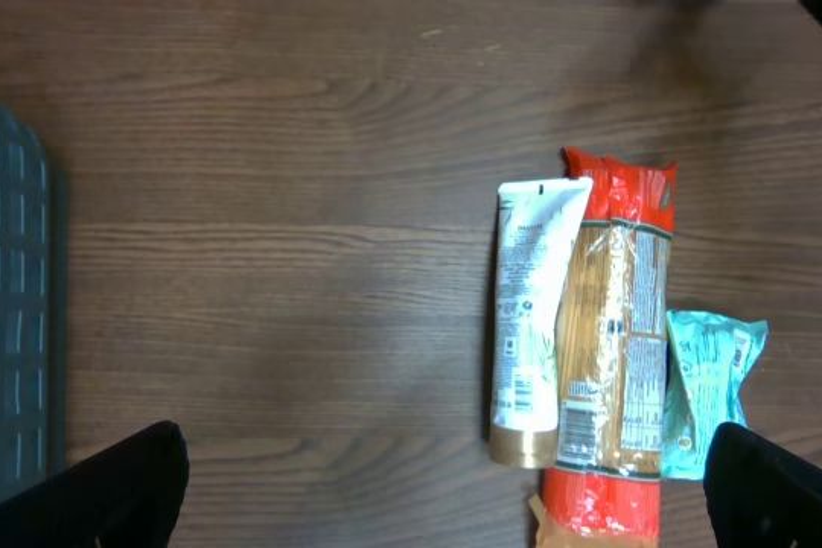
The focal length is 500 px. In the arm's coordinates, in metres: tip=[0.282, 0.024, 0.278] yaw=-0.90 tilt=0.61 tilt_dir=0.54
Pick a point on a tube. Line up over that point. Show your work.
Tube: at (542, 204)
Where the gripper would land: (402, 375)
Gap right in the image ≈ 0.103 m
Gap up in the image ≈ 0.128 m
Image right, in the arm's axes = (cos(yaw), sin(yaw)) = (cos(-0.90), sin(-0.90)) = (0.622, -0.783)
Image up, in the arm's axes = (-sin(yaw), cos(yaw)) = (0.783, 0.622)
Move = gap right * image right + gap up * image up = 0.103 * (0.622, -0.783) + 0.128 * (0.783, 0.622) = (0.164, -0.001) m
Goal = tip + move = (0.282, 0.024) + (0.164, -0.001) = (0.446, 0.023) m
Length of the move = sqrt(0.164^2 + (-0.001)^2) = 0.164 m
Lined up before moving (within 0.02 m)? 0.164 >= 0.02, so no
